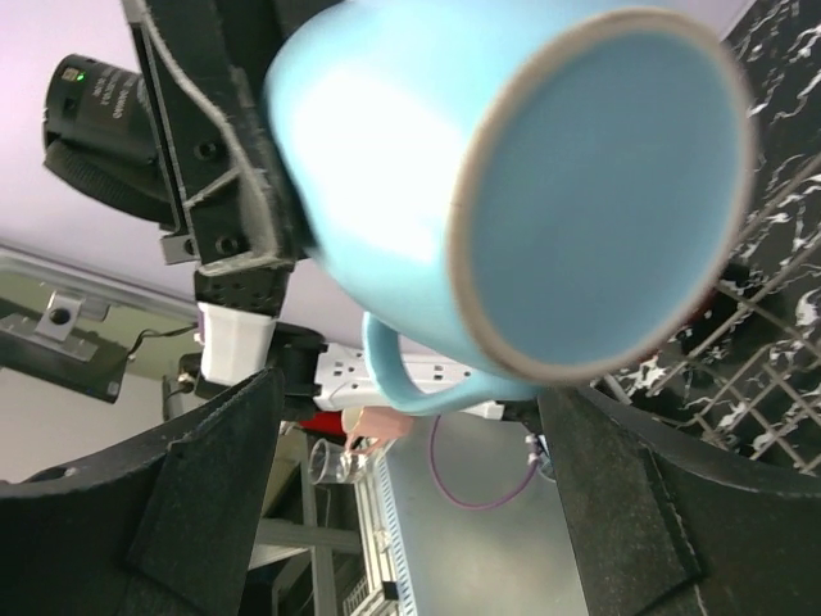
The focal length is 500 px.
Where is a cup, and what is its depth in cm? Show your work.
Location: (382, 424)
Opposite edges: (346, 432), (411, 427)
Size in pixels = sqrt((411 - 346)^2 + (432 - 427)^2) = 65 px
Actual size ≈ 11.8 cm
Distance from the camera = focal length * actual size / size in pixels = 500 * 11.8 / 65 = 90.8 cm
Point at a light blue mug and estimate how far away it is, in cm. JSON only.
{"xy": [520, 172], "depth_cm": 6.6}
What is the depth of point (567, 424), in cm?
12.0
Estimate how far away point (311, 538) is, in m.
2.448
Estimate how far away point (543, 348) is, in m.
0.076
